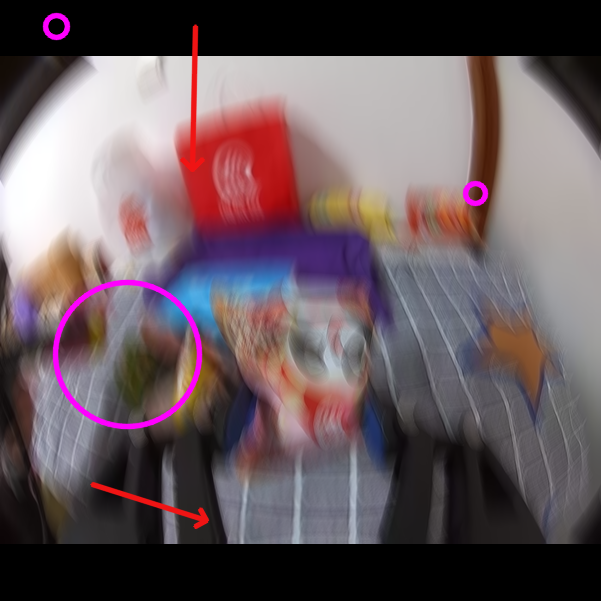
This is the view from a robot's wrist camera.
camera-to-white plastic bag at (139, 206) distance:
0.378 m.
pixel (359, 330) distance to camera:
0.095 m.
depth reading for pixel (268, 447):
0.092 m.
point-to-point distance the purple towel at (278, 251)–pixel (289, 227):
0.064 m.
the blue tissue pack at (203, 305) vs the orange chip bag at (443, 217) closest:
The blue tissue pack.
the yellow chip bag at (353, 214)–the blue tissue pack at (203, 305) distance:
0.359 m.
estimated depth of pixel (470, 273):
0.317 m.
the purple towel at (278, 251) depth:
0.407 m.
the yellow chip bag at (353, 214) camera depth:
0.444 m.
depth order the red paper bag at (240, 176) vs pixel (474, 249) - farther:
Pixel (474, 249).
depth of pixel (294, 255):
0.389 m.
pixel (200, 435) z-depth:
0.064 m.
